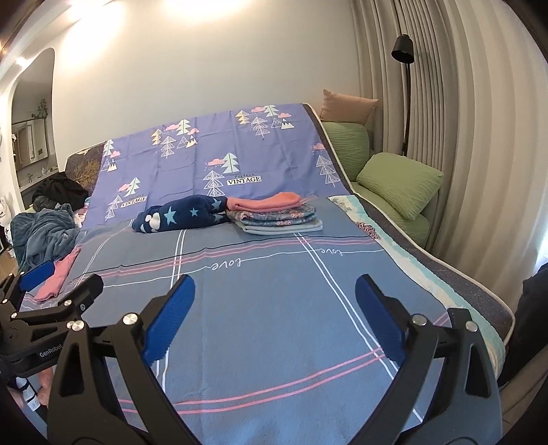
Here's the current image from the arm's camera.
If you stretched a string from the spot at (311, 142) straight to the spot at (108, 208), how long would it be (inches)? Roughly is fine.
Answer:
48 inches
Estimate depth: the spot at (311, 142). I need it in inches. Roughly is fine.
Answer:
47 inches
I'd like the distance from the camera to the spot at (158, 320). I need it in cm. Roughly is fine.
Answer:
7 centimetres
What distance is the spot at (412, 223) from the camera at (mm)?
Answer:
836 millimetres
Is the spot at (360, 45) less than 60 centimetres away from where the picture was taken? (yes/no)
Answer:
no
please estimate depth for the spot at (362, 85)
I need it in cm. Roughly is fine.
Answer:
134 centimetres
